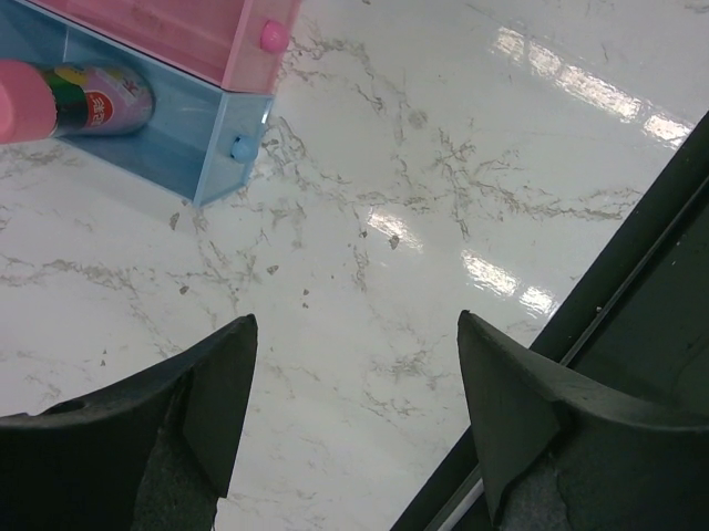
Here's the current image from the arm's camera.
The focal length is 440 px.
**Question:** How much left-right adjustment before the fingers are lined up with the pink bin located at column 215, row 28 in cm?
**Answer:** left: 10.2 centimetres

**Question:** Depth to the pink bin located at column 215, row 28, please. Measure in cm.
**Answer:** 30.8 centimetres

